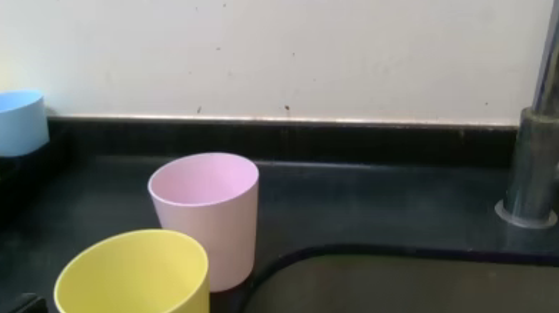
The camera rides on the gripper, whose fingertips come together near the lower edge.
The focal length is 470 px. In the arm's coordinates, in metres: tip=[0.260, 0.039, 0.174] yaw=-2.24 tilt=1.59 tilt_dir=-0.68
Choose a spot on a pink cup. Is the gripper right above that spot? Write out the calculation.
Pink cup: pixel (209, 217)
Spot straight below the gripper: below the picture
Offset right in the picture ≈ -0.056 m
Offset up in the picture ≈ 0.187 m
Picture right, in the arm's axes = (cos(yaw), sin(yaw)) = (cos(-2.24), sin(-2.24)) = (-0.620, -0.784)
Picture up, in the arm's axes = (-sin(yaw), cos(yaw)) = (0.784, -0.620)
Move = offset right × picture right + offset up × picture up = -0.056 × (-0.620, -0.784) + 0.187 × (0.784, -0.620) = (0.181, -0.072) m
Target = tip + move = (0.260, 0.039) + (0.181, -0.072) = (0.441, -0.033) m
Distance to move = √(0.181² + (-0.072)²) = 0.195 m
Lined up (within 0.02 m)? 0.195 ≥ 0.02, so no
